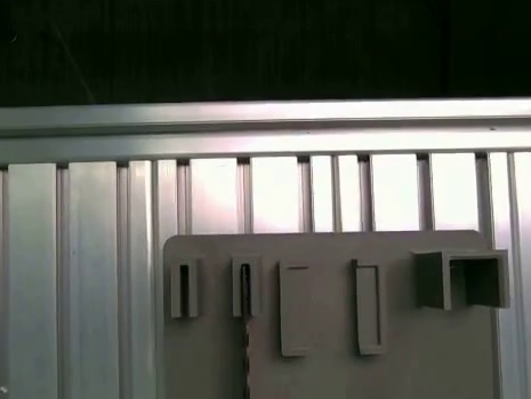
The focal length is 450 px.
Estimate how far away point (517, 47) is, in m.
1.133
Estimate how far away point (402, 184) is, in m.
0.299
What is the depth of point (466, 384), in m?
0.286
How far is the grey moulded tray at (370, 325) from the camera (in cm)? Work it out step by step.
True span: about 21.3 cm
Edge pixels: (166, 376), (497, 370)
Apparent span = sqrt((497 - 166)^2 + (376 - 370)^2) = 331 px
Distance = focal length * true span / apparent span = 450 * 21.3 / 331 = 29.0 cm
